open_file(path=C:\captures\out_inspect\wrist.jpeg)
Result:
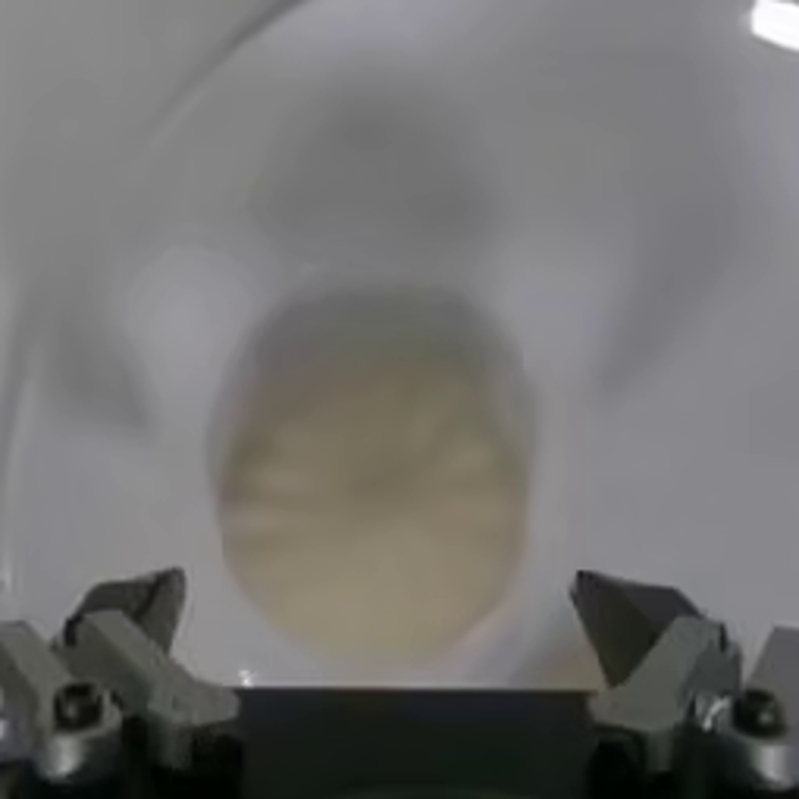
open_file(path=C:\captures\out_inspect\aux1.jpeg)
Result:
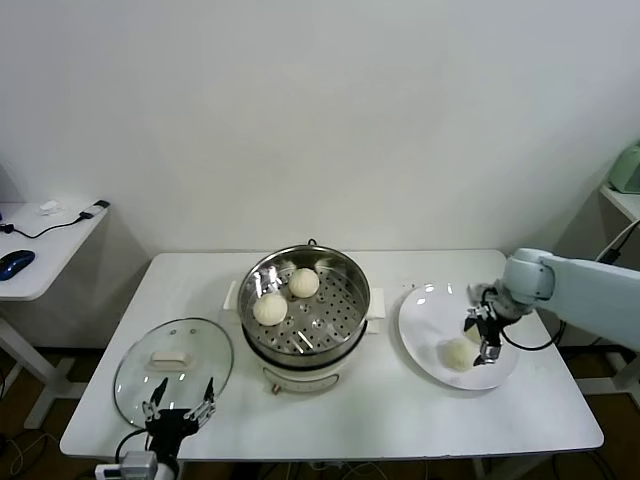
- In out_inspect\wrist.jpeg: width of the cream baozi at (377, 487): 8.1 cm.
